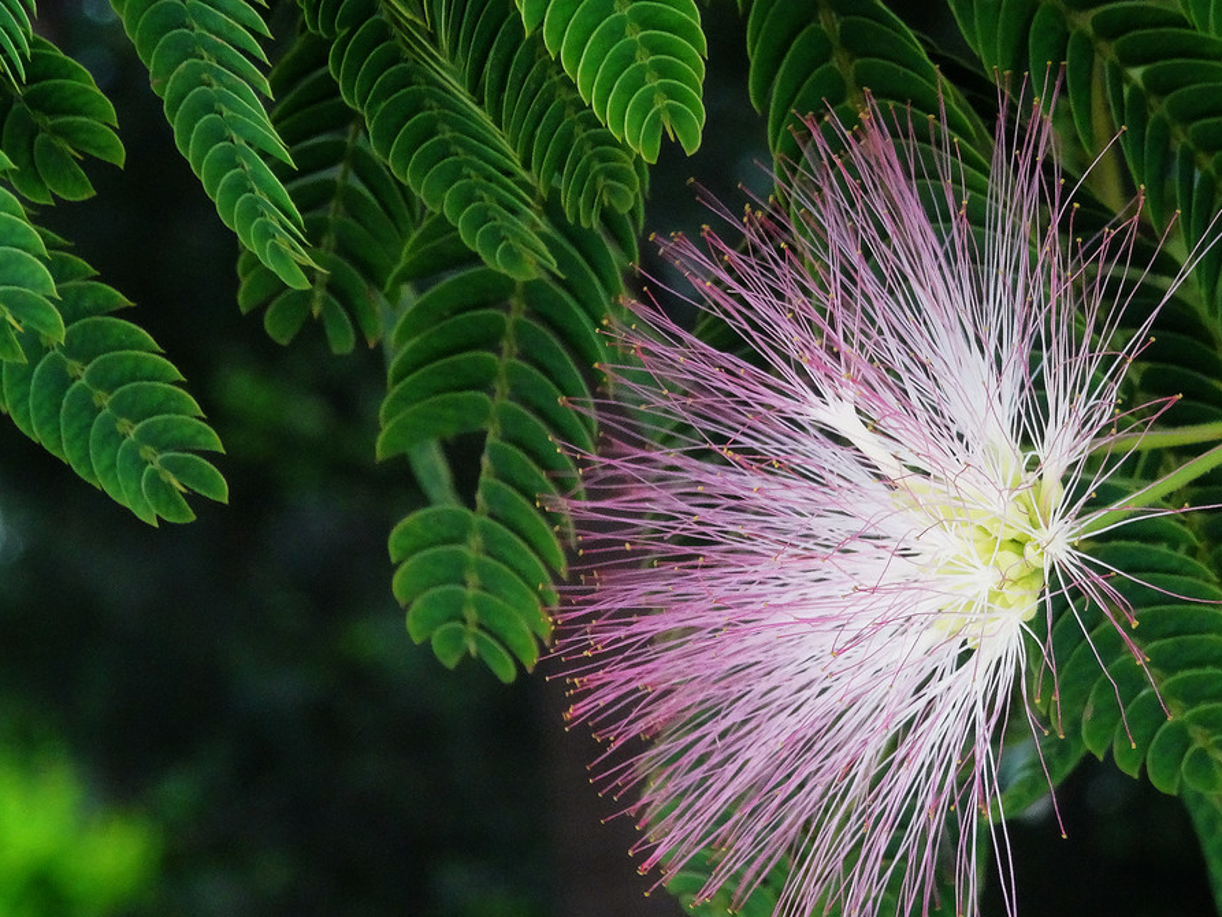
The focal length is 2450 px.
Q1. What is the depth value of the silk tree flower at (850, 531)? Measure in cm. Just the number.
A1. 14.5

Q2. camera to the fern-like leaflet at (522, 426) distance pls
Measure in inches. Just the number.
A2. 5.8

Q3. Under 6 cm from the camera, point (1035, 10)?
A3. Nope.

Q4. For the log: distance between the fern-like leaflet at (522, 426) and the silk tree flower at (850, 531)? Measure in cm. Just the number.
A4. 2.1

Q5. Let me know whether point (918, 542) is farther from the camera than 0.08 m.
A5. Yep.

